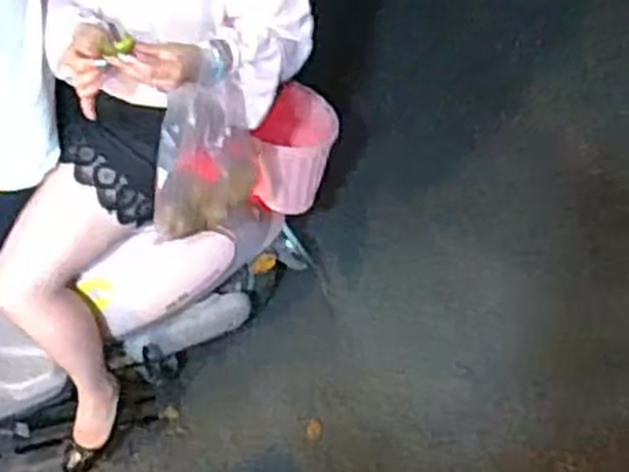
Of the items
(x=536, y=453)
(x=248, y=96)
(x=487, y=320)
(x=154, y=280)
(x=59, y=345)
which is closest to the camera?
(x=248, y=96)

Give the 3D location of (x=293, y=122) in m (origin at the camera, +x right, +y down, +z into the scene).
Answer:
(-0.047, -0.246, 1.872)

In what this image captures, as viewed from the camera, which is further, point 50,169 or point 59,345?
point 59,345

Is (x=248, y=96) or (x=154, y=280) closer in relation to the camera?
(x=248, y=96)

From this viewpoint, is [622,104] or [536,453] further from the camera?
[622,104]

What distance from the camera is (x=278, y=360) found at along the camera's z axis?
2.019 metres

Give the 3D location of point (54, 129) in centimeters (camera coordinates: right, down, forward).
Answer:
(-43.5, -17.8, 139.6)

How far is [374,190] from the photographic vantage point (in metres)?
2.340

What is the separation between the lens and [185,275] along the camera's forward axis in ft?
5.721

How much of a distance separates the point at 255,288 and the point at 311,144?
0.383 m

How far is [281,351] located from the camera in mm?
2023

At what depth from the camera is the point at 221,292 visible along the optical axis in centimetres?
191.2

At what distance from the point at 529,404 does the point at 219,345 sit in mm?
734

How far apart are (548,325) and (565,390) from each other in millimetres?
167

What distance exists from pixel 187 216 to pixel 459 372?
1016 mm

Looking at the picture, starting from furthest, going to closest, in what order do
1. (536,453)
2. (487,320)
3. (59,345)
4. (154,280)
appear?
(487,320), (536,453), (154,280), (59,345)

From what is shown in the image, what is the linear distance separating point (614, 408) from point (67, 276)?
4.094 feet

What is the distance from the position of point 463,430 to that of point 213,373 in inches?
23.49

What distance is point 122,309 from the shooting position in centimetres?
176.2

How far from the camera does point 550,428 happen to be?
6.654 feet

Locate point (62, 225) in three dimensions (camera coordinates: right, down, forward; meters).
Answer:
(-0.430, -0.018, 1.426)

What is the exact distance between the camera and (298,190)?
1.857 m

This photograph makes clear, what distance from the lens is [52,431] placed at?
1.854 meters
